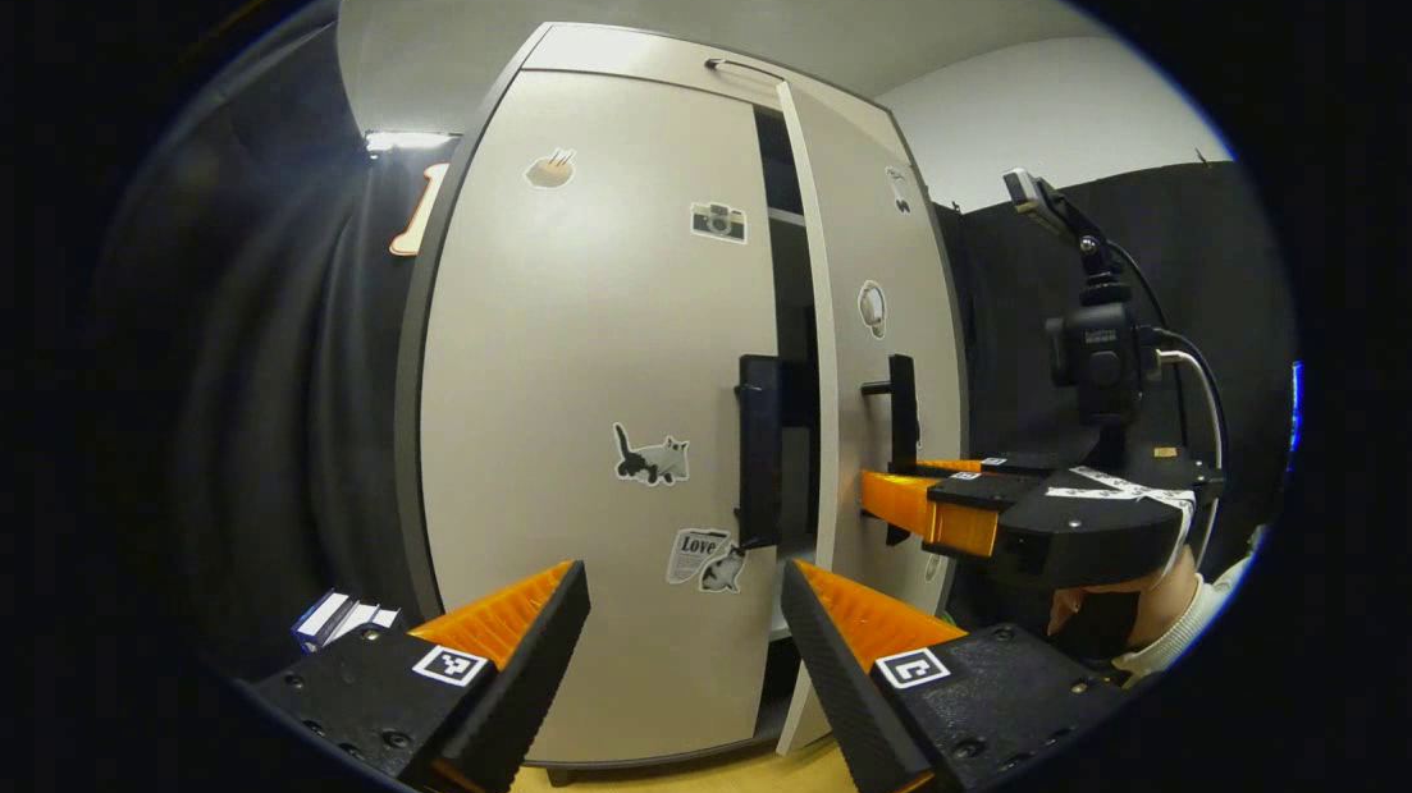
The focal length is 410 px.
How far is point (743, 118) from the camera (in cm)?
33.6
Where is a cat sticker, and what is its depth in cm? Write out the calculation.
Location: (653, 464)
Endpoints: (619, 451), (688, 467)
Apparent span = √((688 - 619)² + (467 - 451)²) = 71 px
Physical span ≈ 4.8 cm
Depth = focal length × physical span / apparent span = 410 × 4.8 / 71 = 27.7 cm
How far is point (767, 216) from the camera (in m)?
0.324
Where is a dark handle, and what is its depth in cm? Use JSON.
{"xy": [761, 365], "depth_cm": 26.1}
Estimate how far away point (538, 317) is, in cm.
24.9
